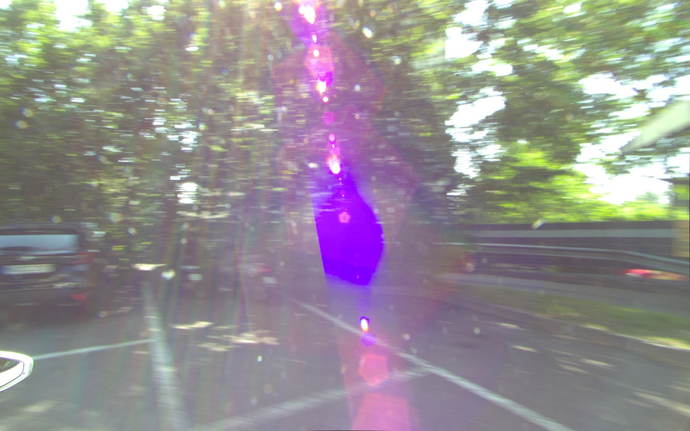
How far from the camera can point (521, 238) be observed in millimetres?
10799

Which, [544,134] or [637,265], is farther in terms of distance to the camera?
[637,265]

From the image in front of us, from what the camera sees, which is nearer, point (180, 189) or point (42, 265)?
point (42, 265)

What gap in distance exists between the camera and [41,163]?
9.91 meters

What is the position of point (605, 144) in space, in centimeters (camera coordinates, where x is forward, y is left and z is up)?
(1284, -947, 273)

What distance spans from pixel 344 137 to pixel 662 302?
7168 mm

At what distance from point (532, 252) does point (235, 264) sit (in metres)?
8.33

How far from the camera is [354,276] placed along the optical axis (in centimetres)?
761

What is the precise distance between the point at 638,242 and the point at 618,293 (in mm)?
2096

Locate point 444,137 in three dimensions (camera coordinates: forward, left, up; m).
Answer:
(6.23, -1.74, 1.44)

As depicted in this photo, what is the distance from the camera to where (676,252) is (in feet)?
27.9

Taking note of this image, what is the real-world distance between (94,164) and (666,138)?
37.6 ft

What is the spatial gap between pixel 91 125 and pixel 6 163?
4148 millimetres

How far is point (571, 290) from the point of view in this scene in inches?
325

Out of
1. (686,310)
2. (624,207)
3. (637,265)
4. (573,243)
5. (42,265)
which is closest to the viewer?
(42,265)

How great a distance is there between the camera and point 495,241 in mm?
11100

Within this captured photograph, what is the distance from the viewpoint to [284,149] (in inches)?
317

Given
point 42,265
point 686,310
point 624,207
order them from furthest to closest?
point 624,207, point 686,310, point 42,265

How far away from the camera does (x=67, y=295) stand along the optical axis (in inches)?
202

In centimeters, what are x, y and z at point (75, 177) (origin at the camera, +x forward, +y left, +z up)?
(902, 690, 109)

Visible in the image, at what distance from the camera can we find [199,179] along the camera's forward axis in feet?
27.9

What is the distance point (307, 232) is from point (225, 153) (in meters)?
2.67

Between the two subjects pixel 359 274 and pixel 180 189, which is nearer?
pixel 359 274
